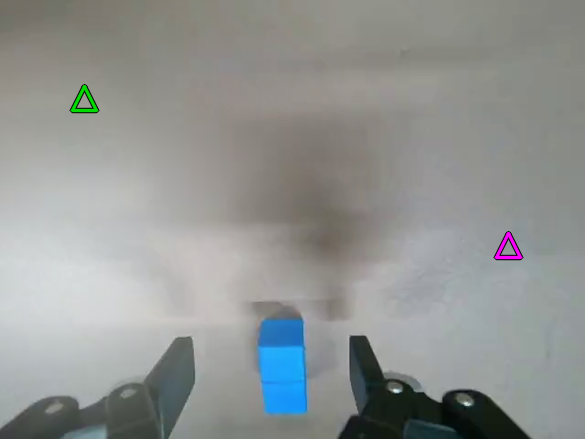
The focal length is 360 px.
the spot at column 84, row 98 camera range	5.4 in
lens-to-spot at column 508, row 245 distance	6.0 in
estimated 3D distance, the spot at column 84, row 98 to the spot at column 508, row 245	7.3 in
